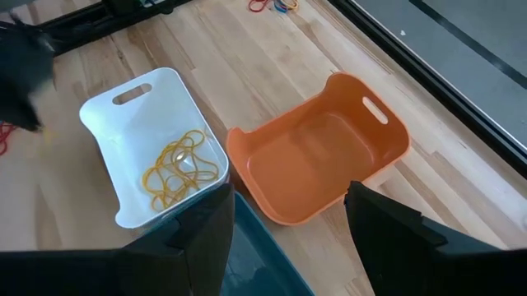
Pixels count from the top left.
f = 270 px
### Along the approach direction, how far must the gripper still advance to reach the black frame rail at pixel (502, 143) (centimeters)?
26.9 cm

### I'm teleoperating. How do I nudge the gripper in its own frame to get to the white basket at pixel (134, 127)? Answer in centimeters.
left 22.3 cm; down 6.0 cm; forward 30.7 cm

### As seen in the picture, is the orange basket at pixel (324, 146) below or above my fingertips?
above

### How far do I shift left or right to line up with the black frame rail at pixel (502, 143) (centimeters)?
right 32.9 cm

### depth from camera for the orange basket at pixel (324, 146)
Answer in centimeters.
40.5 cm

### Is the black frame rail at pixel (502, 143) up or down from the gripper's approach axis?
down

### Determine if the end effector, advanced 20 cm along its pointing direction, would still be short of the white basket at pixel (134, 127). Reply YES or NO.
YES

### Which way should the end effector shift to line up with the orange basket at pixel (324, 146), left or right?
right

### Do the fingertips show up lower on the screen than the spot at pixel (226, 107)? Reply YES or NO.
YES

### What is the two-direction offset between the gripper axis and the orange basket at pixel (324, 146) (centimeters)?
right 7.3 cm; down 8.5 cm

